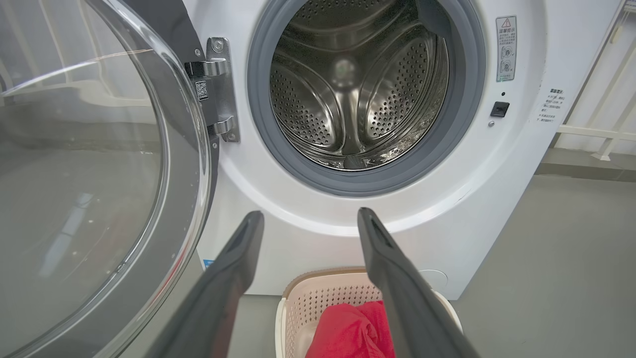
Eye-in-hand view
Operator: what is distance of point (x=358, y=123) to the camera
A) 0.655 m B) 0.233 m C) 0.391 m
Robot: A
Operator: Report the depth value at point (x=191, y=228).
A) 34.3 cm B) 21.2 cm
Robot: B
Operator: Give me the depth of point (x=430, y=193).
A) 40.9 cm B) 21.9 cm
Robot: A
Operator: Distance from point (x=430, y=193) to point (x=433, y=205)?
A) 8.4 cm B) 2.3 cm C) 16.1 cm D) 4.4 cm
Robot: B
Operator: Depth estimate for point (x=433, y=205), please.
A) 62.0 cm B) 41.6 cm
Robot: B
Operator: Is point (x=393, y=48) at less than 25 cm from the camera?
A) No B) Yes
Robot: A
